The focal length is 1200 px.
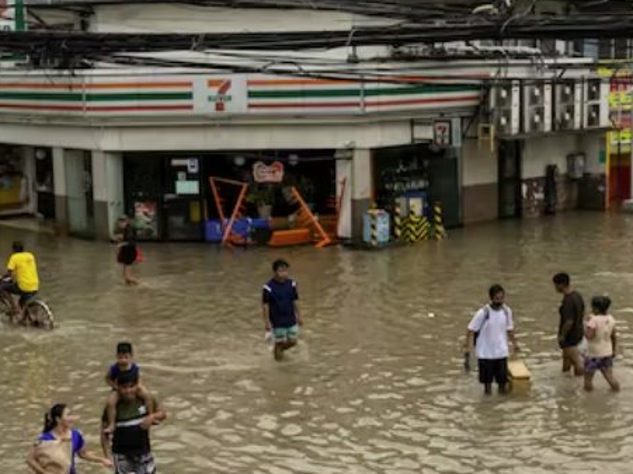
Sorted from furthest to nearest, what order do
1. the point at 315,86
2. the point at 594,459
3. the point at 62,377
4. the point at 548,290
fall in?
the point at 315,86, the point at 548,290, the point at 62,377, the point at 594,459

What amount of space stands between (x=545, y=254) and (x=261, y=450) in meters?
13.5

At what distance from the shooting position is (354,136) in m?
26.2

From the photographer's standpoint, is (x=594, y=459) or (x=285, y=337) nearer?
(x=594, y=459)

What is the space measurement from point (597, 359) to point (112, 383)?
642 centimetres

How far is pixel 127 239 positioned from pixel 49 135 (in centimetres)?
643

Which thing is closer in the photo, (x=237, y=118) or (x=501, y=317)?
(x=501, y=317)

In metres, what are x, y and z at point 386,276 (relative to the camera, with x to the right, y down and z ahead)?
(1.34, 0.77, 22.83)

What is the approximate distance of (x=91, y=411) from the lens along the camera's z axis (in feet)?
47.2

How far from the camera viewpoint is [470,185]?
95.5ft

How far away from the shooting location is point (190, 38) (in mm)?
11337

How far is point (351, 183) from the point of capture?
26378 mm

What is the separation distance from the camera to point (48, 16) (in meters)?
28.9

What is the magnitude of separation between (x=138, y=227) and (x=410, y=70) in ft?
23.5

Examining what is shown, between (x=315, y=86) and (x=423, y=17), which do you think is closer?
(x=423, y=17)

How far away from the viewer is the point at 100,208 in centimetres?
2754

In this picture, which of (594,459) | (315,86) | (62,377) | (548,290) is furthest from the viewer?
(315,86)

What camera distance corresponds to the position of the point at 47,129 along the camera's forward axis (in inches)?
1132

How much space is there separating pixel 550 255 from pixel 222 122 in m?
7.60

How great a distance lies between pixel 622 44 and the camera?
34.4m

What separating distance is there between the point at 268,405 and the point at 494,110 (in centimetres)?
1484

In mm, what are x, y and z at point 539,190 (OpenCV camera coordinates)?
(5743, -1208, 30754)

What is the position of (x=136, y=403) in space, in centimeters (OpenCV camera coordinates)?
(-163, 151, 1086)
